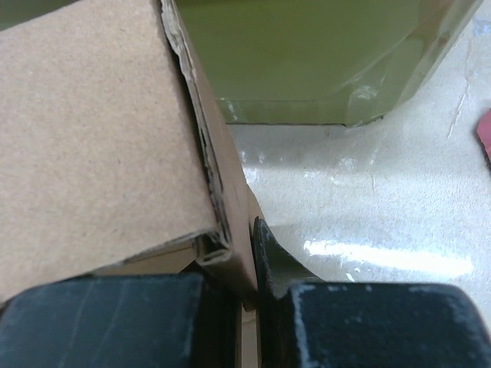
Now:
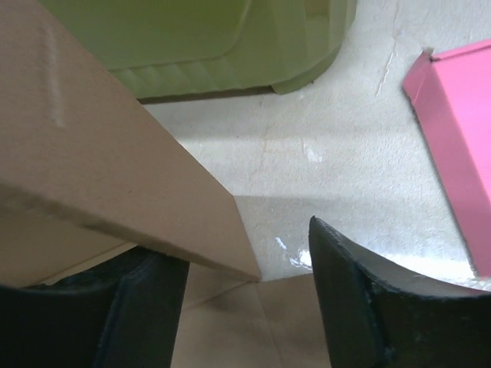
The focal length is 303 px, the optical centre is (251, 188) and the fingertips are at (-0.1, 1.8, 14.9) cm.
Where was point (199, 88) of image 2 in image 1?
[274, 120]
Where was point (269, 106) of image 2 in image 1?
[337, 138]
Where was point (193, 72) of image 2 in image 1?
[278, 108]
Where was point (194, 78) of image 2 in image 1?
[276, 112]
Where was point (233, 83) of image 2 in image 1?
[310, 118]
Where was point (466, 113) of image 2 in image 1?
out of view
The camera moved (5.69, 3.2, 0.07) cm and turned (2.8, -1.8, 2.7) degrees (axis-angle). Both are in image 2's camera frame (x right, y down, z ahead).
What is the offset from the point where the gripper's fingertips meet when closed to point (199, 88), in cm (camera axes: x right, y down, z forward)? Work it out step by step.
Match in image 1: (274, 120)
Lens distortion: small
With the camera's turn undone = (274, 120) rotated by (-2.8, 1.8, -2.7) degrees = (280, 134)
Parallax in x = 280 - 199 = 81 px
Pixels from centre = 280 - 251 = 29 px
Depth = (focal length × move right - pixels from centre × move ahead) / parallax = (303 × 5.69 - 29 × 0.07) / 81 = (1724.07 - 2.03) / 81 = 1722.04 / 81 = 21.3 cm
Right of the camera = (x - centre x) × depth / focal length = (199 - 251) × 21.3 / 303 = -3.7 cm
Down from the camera = (y - centre y) × depth / focal length = (88 - 188) × 21.3 / 303 = -7.0 cm
From the fingertips = (right, down, depth) - fingertips = (-3.7, -7.0, 21.3) - (-0.1, 1.8, 14.9) = (-3.6, -8.8, 6.4) cm
Would the fingertips close on that exact spot? no
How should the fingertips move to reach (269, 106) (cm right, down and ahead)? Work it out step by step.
Match in image 1: (337, 138)
Lens distortion: small
With the camera's turn undone = (337, 138) rotated by (-2.8, 1.8, -2.7) degrees = (345, 148)
Parallax in x = 345 - 269 = 76 px
Pixels from centre = 345 - 251 = 94 px
Depth = (focal length × move right - pixels from centre × move ahead) / parallax = (303 × 5.69 - 94 × 0.07) / 76 = (1724.07 - 6.58) / 76 = 1717.49 / 76 = 22.6 cm
Right of the camera = (x - centre x) × depth / focal length = (269 - 251) × 22.6 / 303 = 1.3 cm
Down from the camera = (y - centre y) × depth / focal length = (106 - 188) × 22.6 / 303 = -6.1 cm
From the fingertips = (right, down, depth) - fingertips = (1.3, -6.1, 22.6) - (-0.1, 1.8, 14.9) = (1.4, -7.9, 7.7) cm
Would the fingertips close on that exact spot? no
